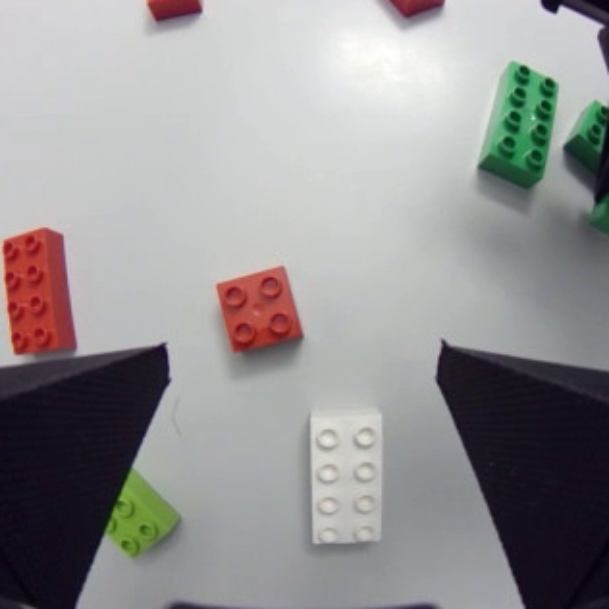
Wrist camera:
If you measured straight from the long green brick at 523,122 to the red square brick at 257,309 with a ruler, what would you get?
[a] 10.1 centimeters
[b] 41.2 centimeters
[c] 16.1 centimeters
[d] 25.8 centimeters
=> c
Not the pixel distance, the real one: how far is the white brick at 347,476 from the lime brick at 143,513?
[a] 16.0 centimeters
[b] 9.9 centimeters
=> b
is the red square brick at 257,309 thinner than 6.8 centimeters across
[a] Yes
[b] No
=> a
